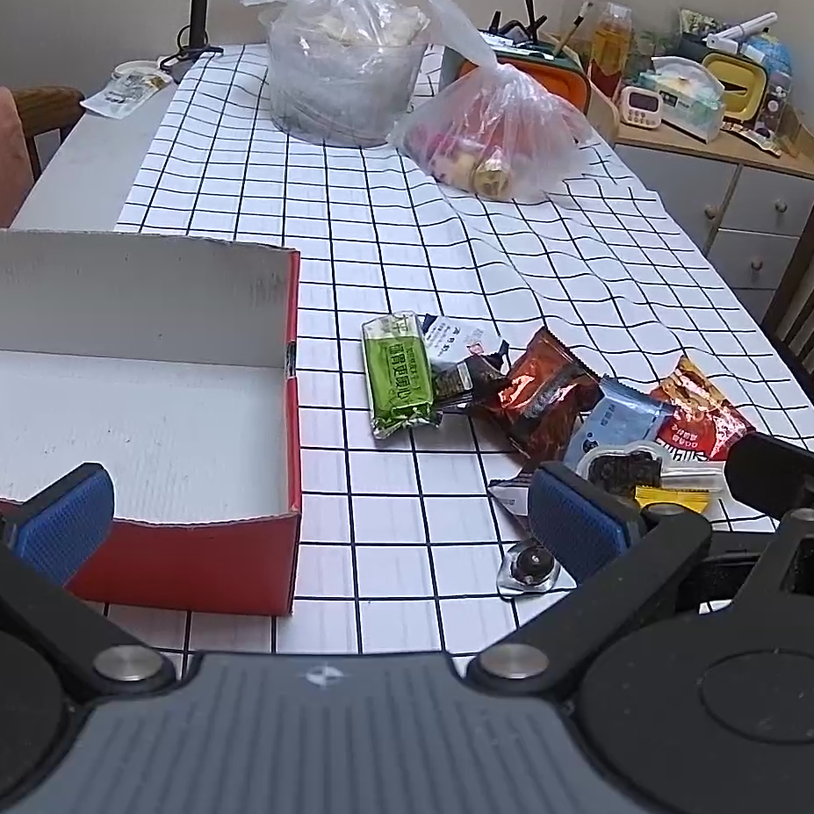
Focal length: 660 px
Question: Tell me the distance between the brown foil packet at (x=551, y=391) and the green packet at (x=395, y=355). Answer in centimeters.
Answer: Roughly 11.5 cm.

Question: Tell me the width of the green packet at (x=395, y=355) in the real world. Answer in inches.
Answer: Roughly 1.8 in.

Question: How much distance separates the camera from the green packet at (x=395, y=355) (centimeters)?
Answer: Roughly 47.4 cm.

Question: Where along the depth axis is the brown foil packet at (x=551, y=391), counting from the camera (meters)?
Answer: Roughly 0.427 m.

